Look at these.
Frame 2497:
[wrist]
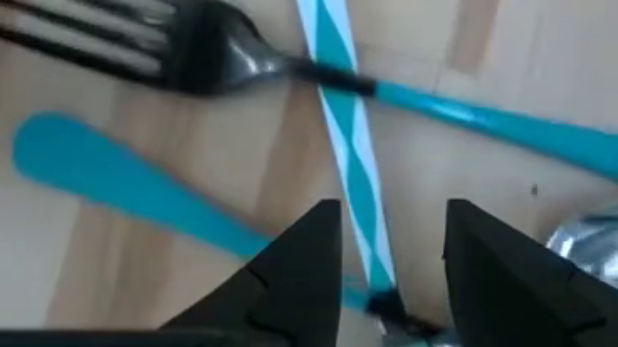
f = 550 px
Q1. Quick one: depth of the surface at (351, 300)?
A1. 13.4 cm.

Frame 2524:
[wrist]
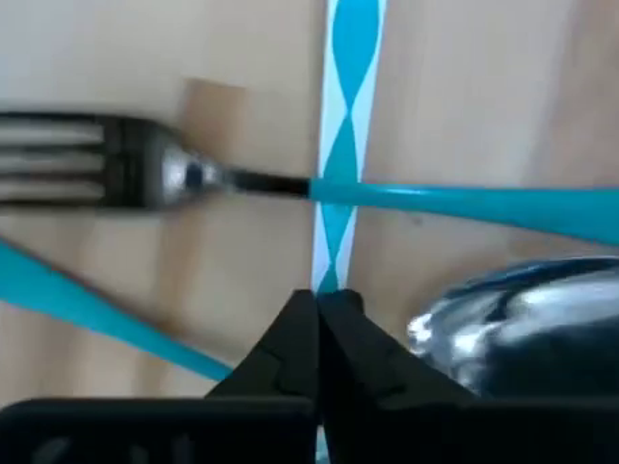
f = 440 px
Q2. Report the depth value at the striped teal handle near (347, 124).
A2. 9.6 cm.

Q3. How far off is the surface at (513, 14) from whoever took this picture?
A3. 9.2 cm.

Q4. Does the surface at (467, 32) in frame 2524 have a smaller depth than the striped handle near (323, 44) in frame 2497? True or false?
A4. True.

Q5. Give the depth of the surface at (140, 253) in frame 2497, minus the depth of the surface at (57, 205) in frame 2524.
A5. 4.4 cm.

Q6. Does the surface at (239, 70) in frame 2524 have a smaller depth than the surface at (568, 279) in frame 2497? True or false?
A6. False.

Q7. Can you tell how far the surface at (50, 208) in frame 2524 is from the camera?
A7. 9.8 cm.

